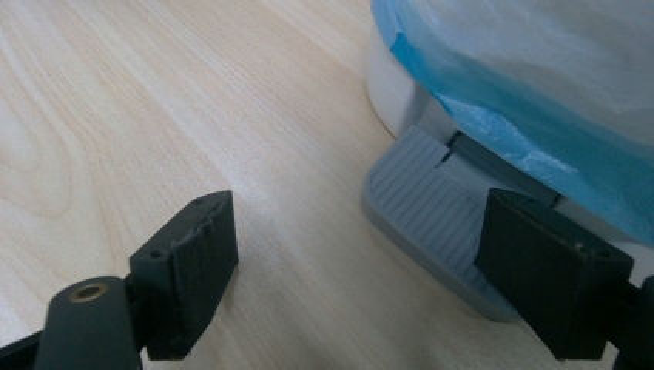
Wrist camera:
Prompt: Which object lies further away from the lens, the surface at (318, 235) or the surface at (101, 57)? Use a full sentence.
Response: Between the surface at (101, 57) and the surface at (318, 235), the one that lies farther from the camera is the surface at (101, 57).

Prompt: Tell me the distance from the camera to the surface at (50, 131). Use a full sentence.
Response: The surface at (50, 131) appears at a camera distance of 124 mm.

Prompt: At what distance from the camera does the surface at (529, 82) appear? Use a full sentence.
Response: The surface at (529, 82) appears at a camera distance of 77 mm.

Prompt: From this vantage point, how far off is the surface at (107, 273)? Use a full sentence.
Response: The image puts the surface at (107, 273) at a depth of 101 mm.

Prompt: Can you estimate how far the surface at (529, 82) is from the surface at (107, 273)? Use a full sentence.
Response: Going straight from the surface at (107, 273) to the surface at (529, 82) covers 127 mm.

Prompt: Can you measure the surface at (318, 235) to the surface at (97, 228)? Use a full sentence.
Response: The 3D distance between the surface at (318, 235) and the surface at (97, 228) comes to 72 mm.

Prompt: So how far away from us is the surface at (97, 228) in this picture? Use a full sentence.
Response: Along the camera's viewing axis, the surface at (97, 228) is 108 mm out.

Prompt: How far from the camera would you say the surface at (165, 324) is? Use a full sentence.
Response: In camera coordinates, the surface at (165, 324) has a depth of 62 mm.

